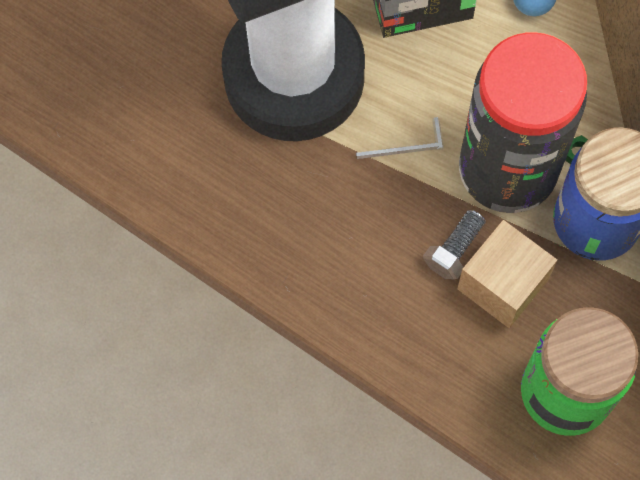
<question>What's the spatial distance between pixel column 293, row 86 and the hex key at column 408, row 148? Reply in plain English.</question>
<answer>Straight-line distance, pixel column 293, row 86 to the hex key at column 408, row 148: 9.7 cm.</answer>
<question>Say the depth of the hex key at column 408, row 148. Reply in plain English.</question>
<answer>In camera coordinates, the hex key at column 408, row 148 has a depth of 106.0 cm.</answer>
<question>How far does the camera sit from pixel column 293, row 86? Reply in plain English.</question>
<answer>Seen from the camera, pixel column 293, row 86 lies at a depth of 102.6 cm.</answer>
